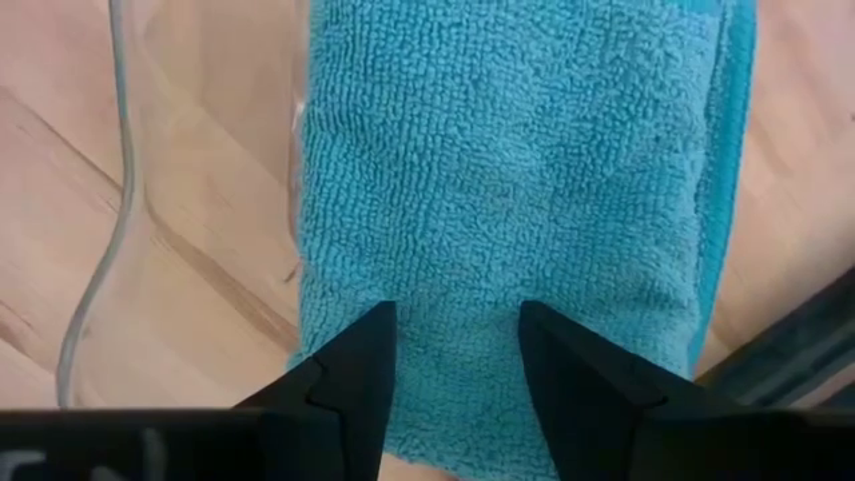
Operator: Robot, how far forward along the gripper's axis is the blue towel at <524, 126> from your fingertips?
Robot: About 0.4 inches along the axis.
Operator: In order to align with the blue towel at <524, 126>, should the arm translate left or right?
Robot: The answer is right.
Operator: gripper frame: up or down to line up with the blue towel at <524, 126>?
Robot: Move up.
